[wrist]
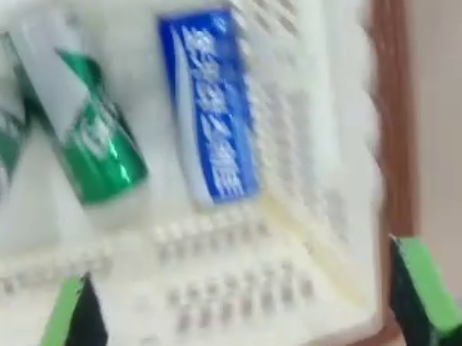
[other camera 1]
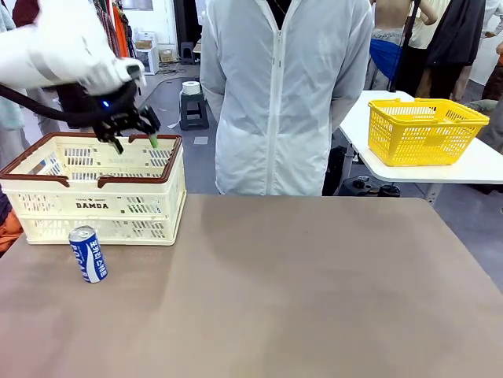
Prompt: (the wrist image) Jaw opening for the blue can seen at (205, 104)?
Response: 4.8 centimeters

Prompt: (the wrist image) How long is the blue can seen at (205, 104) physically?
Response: 12.6 centimeters

